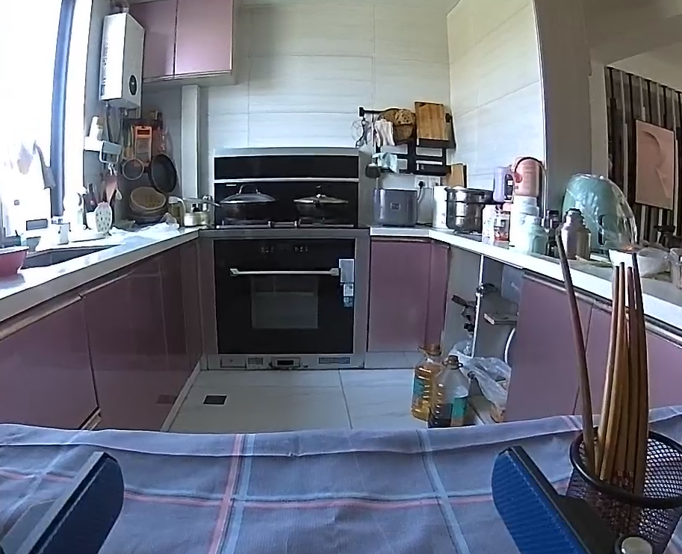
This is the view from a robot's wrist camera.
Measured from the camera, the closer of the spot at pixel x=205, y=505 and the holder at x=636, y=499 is the holder at x=636, y=499.
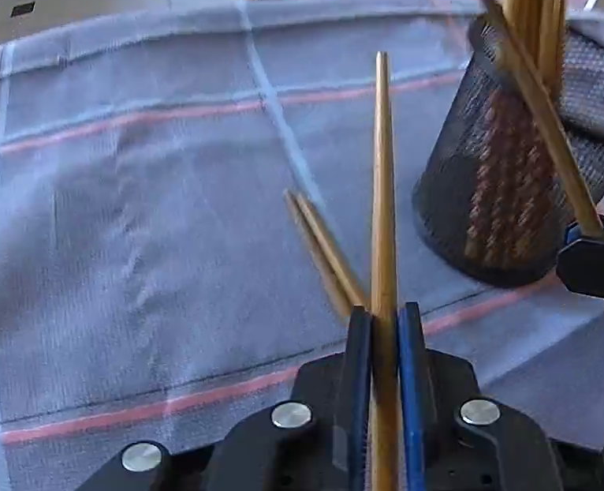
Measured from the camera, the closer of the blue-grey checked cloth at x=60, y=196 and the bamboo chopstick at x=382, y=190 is the bamboo chopstick.
